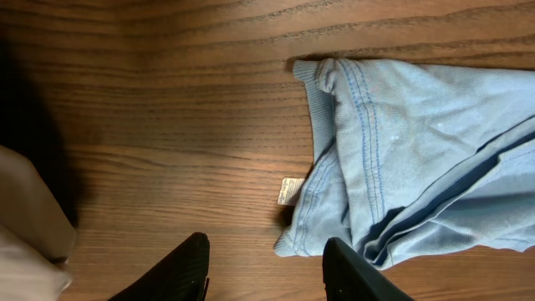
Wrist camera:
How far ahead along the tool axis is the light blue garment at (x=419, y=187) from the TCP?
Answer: 0.110 meters
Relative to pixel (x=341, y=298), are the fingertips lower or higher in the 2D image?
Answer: higher
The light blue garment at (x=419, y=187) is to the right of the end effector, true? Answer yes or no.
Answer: yes
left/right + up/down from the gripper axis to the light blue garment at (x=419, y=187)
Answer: right: 0.121 meters, down: 0.049 meters
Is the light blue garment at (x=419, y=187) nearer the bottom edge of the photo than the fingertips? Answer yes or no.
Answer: no
